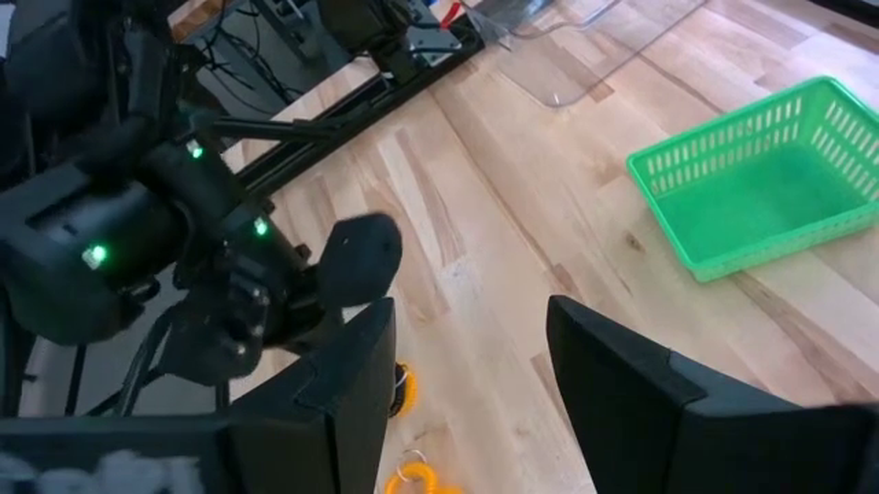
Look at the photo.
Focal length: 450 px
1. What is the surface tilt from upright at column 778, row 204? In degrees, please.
89
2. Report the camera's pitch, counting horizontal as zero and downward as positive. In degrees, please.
50
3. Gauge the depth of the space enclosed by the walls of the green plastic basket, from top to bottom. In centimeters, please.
5
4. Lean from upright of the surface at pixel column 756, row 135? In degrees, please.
9
